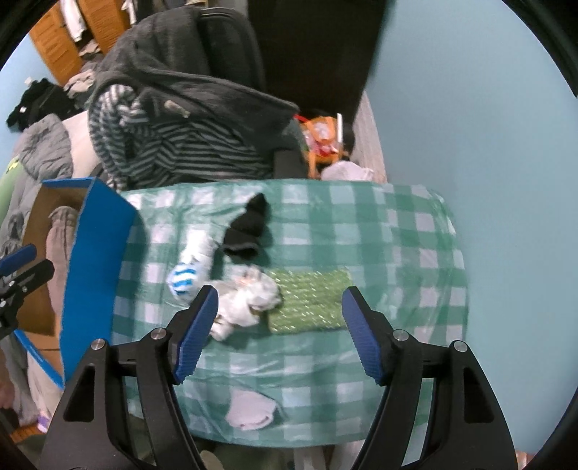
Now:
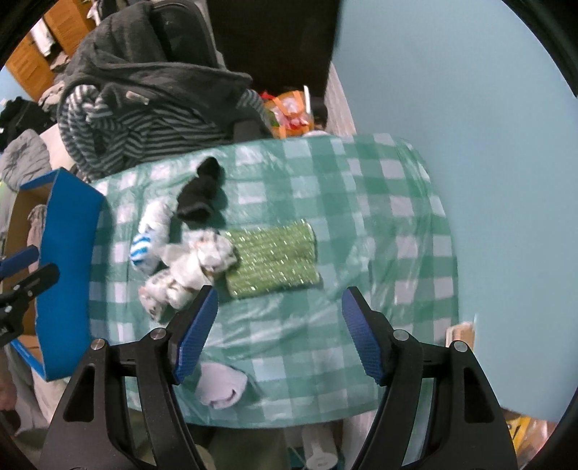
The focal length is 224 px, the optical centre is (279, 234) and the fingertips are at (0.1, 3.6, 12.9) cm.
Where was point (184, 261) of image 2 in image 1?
[231, 298]
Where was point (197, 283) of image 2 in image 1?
[243, 321]
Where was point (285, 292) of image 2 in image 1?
[321, 332]
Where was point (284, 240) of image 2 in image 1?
[325, 286]
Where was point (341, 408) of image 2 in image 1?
[353, 433]
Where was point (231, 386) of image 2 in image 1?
[265, 413]
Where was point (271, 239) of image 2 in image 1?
[313, 283]
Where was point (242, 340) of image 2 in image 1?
[276, 371]
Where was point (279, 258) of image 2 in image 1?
[320, 302]
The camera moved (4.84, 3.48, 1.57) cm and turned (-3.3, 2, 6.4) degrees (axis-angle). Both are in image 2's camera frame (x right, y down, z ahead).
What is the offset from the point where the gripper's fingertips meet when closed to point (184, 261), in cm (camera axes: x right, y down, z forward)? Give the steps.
Same point in image 1: (231, 298)
Lens distortion: too large to triangulate
Depth ~ 22.4 cm
Right of the camera ~ -10.2 cm
Down from the camera ~ 3.0 cm
From the fingertips = (right, down, depth) - fingertips = (-10.2, 3.0, 22.4) - (0.1, 3.6, 12.9) = (-10.3, -0.6, 9.5) cm
Is that point where the fingertips would close? no
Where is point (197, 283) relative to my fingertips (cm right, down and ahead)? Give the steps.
Same point in image 1: (243, 321)
Lens distortion: too large to triangulate
Depth ~ 21.6 cm
Right of the camera ~ -8.5 cm
Down from the camera ~ 5.0 cm
From the fingertips = (right, down, depth) - fingertips = (-8.5, 5.0, 21.6) - (0.1, 3.6, 12.9) = (-8.6, 1.4, 8.7) cm
Is that point where the fingertips would close? no
